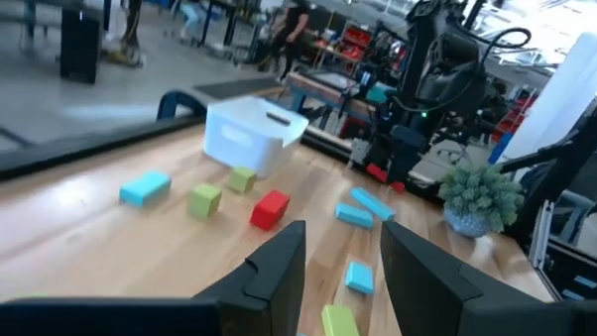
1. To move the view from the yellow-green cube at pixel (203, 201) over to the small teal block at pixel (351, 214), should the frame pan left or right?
right
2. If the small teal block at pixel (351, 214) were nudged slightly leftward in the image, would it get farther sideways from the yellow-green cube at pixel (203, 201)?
no
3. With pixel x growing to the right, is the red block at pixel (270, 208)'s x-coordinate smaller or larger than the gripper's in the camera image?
smaller
